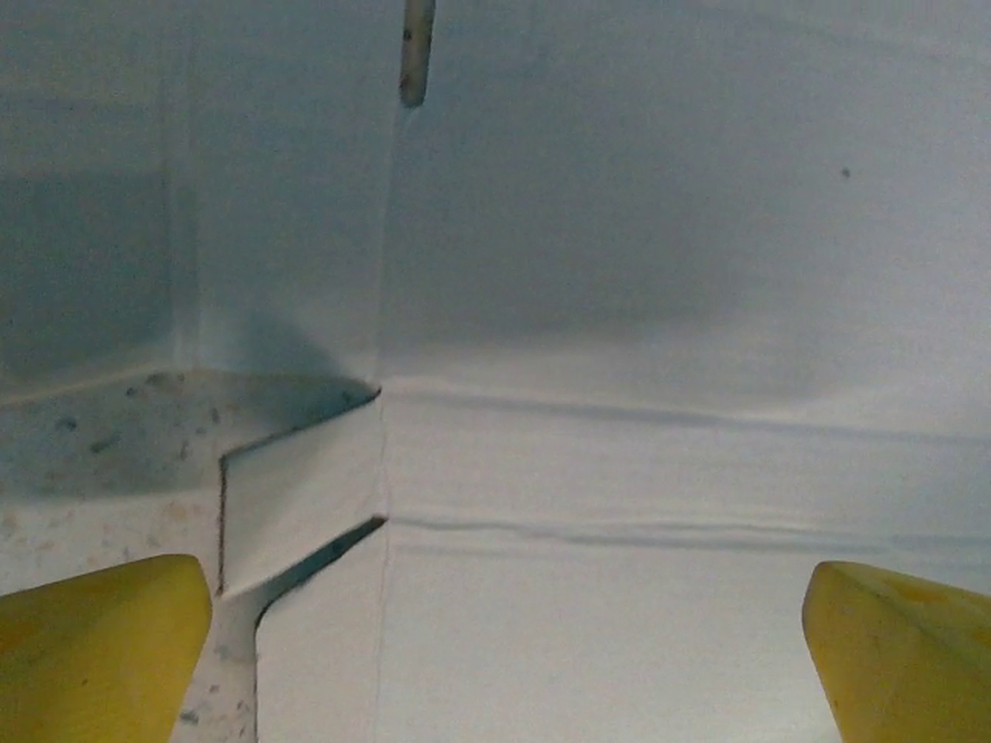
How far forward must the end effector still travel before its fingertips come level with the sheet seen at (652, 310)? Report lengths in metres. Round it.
The sheet seen at (652, 310): 0.03 metres.
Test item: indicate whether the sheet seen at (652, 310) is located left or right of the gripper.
right
